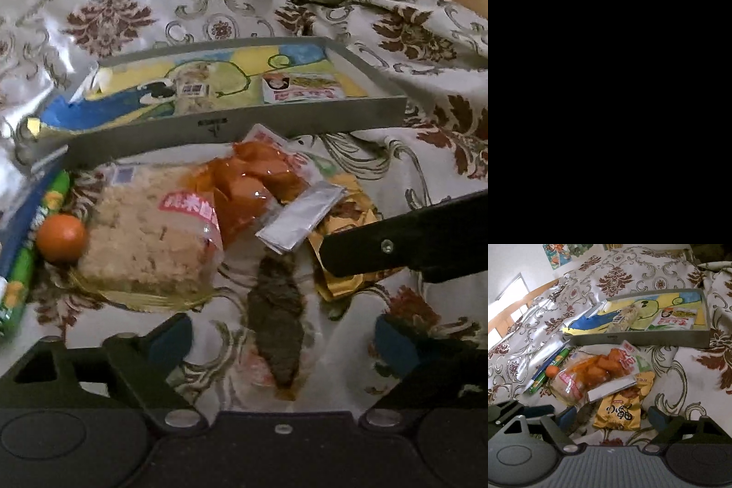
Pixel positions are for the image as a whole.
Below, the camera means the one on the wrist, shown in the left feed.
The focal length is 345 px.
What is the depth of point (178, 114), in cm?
25.4
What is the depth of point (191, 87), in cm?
30.0
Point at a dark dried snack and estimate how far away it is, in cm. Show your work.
Location: (280, 324)
Opposite edges: (246, 320), (301, 321)
Apparent size = sqrt((301 - 246)**2 + (321 - 320)**2) = 55 px
Real size ~ 2.8 cm
Depth = focal length * real size / apparent size = 345 * 2.8 / 55 = 17.6 cm
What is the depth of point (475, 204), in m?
0.079
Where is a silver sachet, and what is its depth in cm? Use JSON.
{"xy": [303, 218], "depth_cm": 20.2}
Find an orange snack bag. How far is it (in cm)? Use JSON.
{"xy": [257, 191], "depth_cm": 20.8}
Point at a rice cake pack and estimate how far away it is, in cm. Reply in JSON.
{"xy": [147, 236], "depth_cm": 18.9}
